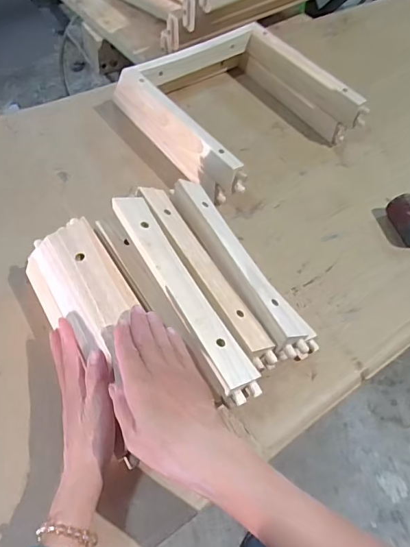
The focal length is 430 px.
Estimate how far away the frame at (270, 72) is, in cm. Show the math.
Edges: (113, 97), (368, 111)
Real size ~ 42.4 cm
Size in the image = sqrt((368 - 113)**2 + (111 - 97)**2) = 255 px
Distance from the camera = focal length * real size / size in the image = 430 * 42.4 / 255 = 71.5 cm
